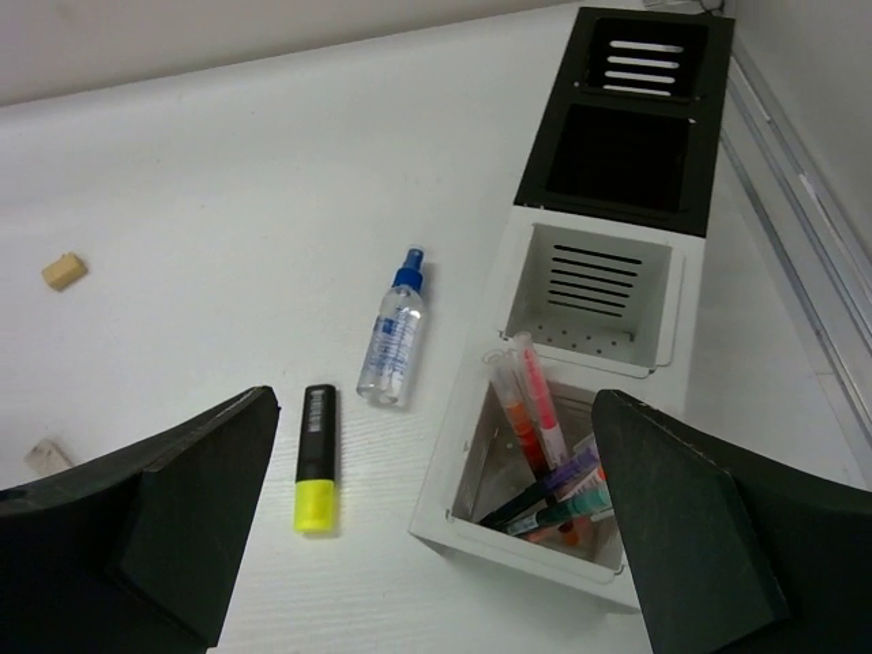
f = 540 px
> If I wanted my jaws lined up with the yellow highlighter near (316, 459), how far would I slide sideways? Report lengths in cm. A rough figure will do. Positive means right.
-8
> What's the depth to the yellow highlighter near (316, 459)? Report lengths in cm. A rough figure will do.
37
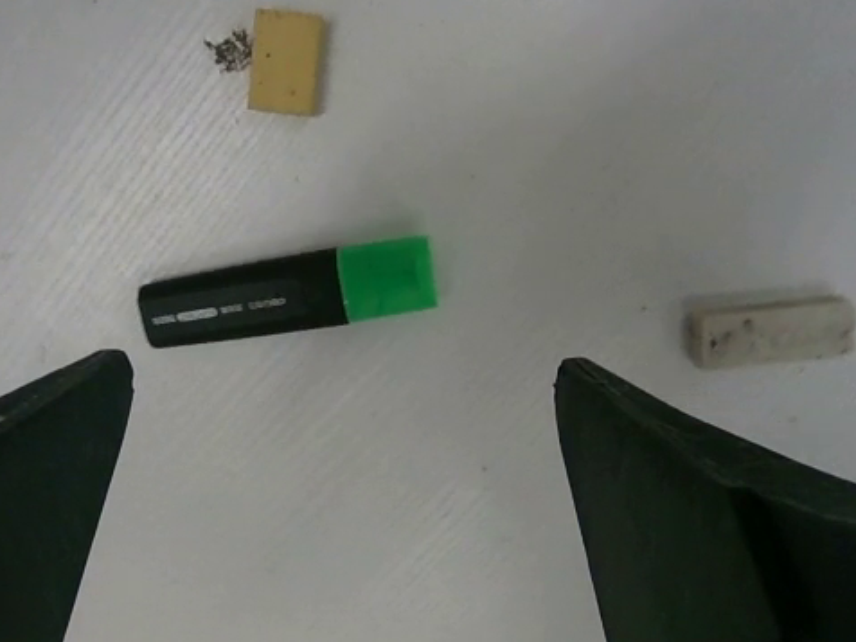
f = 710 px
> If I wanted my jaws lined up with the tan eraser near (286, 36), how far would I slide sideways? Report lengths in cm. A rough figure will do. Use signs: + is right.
-2
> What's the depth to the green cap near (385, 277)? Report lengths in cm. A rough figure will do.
24
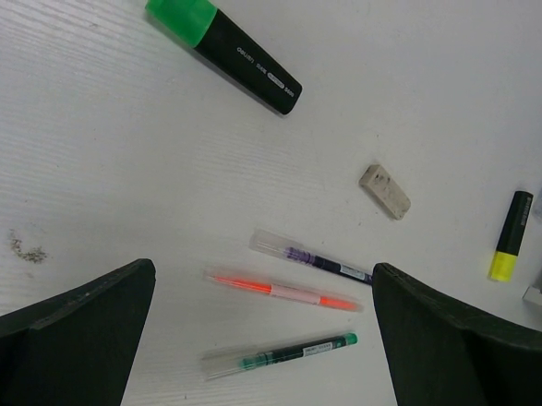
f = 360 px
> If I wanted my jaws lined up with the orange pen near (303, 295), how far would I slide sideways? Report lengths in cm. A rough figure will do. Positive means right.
3
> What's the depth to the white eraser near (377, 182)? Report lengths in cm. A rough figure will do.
29
